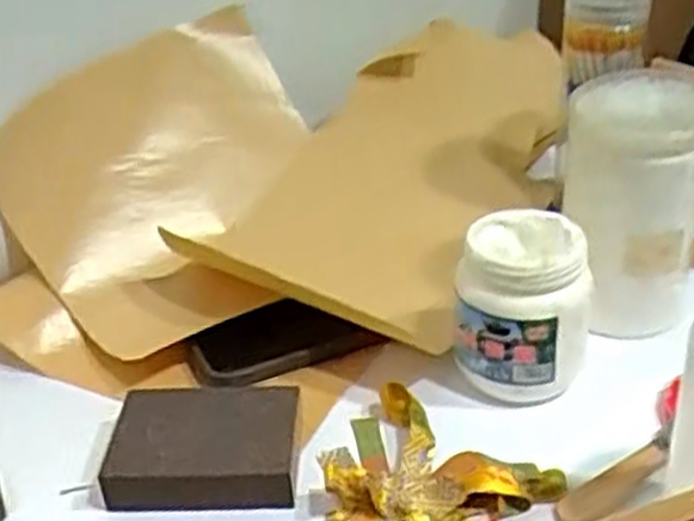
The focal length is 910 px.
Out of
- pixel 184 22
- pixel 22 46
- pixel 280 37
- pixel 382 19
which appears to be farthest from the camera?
pixel 382 19

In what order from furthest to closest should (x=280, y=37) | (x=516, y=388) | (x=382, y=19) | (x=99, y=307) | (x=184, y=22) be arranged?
(x=382, y=19) > (x=280, y=37) > (x=184, y=22) > (x=99, y=307) > (x=516, y=388)

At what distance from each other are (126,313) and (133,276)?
0.028m

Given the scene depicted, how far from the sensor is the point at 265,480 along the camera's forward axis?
1.506 feet

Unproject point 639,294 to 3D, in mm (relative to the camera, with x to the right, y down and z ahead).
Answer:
(181, 21, 557)

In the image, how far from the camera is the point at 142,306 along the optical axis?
595 millimetres

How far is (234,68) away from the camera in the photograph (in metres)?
0.708

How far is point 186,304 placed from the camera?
0.604m

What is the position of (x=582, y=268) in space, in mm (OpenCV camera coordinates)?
(126, 4, 485)

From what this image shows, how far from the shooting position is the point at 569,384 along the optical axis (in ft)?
1.735

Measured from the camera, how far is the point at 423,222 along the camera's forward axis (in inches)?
30.30

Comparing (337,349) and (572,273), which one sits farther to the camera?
(337,349)

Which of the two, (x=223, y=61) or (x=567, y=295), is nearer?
(x=567, y=295)

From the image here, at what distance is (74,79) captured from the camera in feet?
2.170

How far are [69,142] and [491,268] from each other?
16.69 inches

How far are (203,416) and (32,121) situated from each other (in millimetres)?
355

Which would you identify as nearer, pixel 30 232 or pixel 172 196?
pixel 172 196

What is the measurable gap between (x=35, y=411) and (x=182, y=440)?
0.165 m

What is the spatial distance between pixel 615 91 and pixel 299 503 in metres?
0.293

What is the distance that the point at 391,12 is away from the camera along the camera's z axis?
0.991 meters

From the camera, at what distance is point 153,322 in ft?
1.948

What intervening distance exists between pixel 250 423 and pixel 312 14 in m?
0.486

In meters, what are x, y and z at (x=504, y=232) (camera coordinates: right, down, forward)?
(0.090, -0.016, 0.520)
